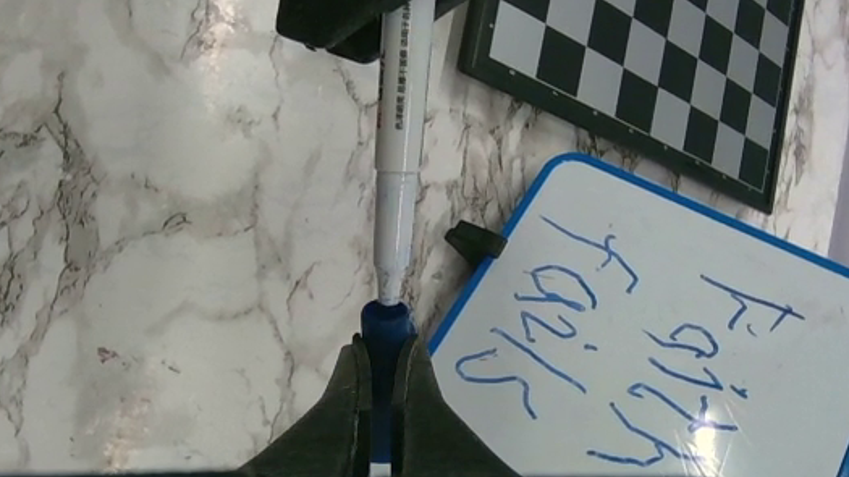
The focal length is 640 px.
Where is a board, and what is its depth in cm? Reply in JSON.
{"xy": [650, 28], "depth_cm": 44.0}
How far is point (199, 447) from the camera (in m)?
0.314
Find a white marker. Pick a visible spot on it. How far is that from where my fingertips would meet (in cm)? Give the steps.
Where the fingertips would meet: pixel (390, 362), depth: about 14.9 cm
White marker: pixel (406, 25), depth: about 12.3 cm
Forward = object depth - fingertip depth = 12.3 - 14.9 = -2.6 cm
Right of the fingertips: about 0.4 cm
Down from the fingertips: about -6.9 cm
Straight-line distance = sqrt(forward^2 + right^2 + down^2) = sqrt((-2.6)^2 + 0.4^2 + (-6.9)^2) = 7.4 cm
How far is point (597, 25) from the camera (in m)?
0.413
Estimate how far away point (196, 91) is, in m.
0.308
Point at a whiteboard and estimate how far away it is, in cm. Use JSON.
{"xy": [644, 335], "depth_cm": 34.2}
